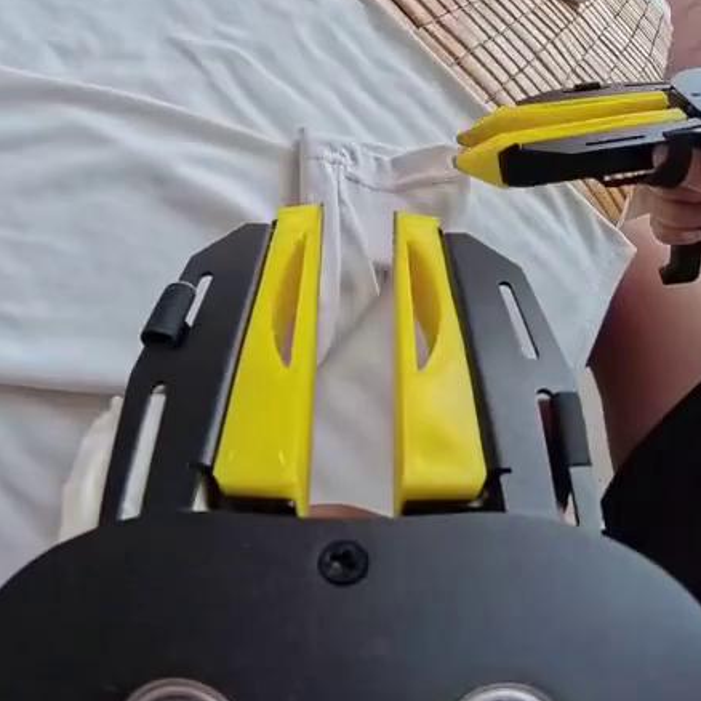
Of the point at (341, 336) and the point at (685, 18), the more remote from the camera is the point at (685, 18).
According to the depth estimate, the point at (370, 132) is 9.5 inches from the camera.
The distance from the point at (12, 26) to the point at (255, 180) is 6.6 inches.
